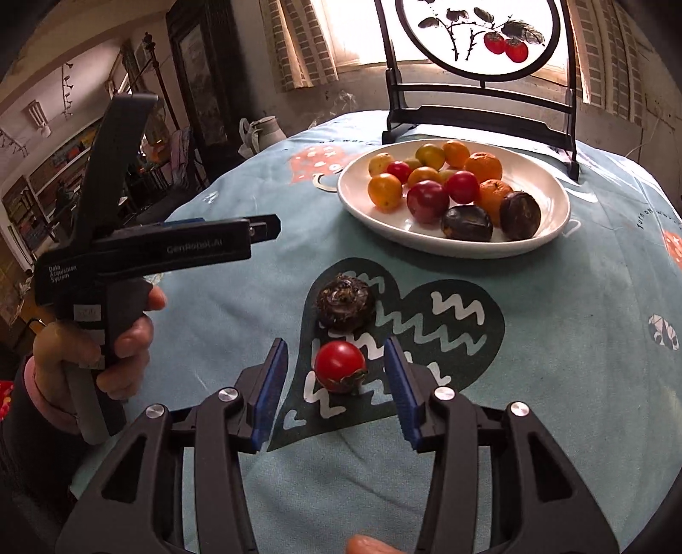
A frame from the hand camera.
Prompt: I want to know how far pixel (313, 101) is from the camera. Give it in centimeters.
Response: Approximately 113.3 cm.

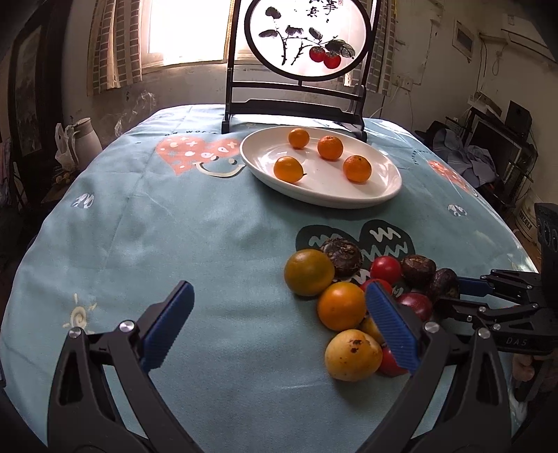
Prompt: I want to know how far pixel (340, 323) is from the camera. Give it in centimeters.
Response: Approximately 13.3 cm.

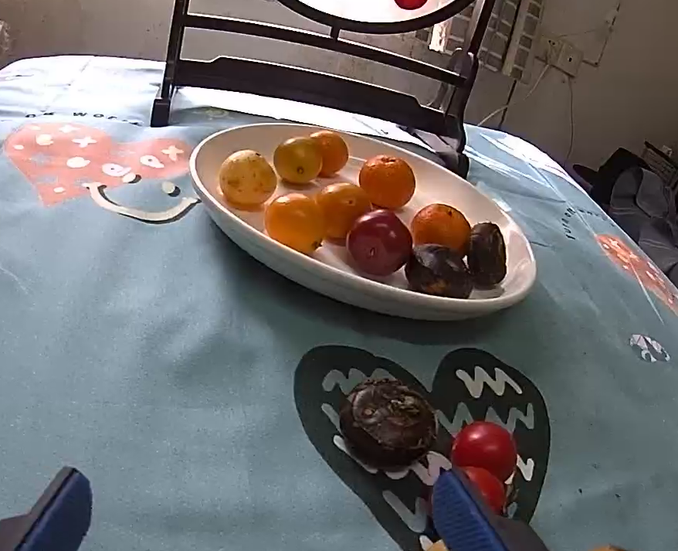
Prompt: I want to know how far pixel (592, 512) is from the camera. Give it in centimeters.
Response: Approximately 20.0 cm.

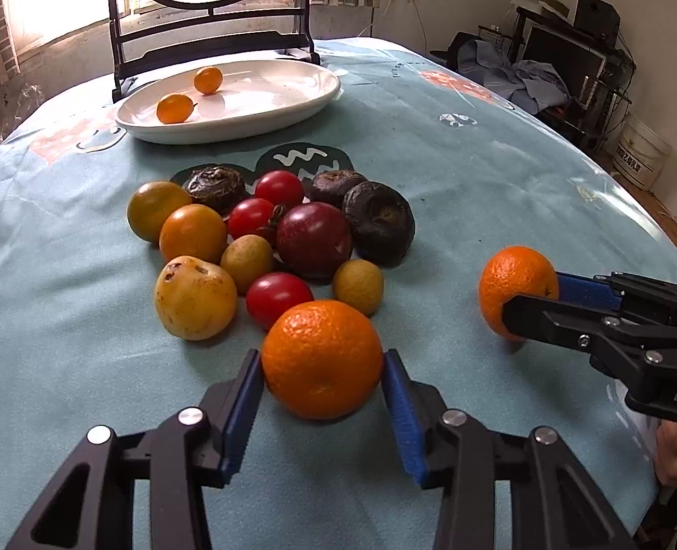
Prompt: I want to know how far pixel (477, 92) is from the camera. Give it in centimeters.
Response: Approximately 43.2 cm.

